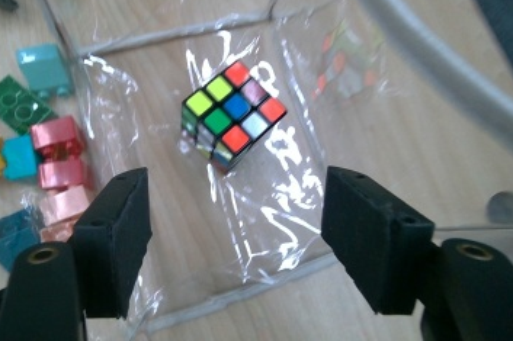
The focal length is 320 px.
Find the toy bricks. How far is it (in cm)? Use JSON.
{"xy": [31, 167], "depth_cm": 22.8}
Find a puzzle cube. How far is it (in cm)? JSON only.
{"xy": [231, 113], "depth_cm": 22.7}
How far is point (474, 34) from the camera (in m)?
0.35
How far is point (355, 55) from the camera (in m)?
0.32
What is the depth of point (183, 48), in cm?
29.9
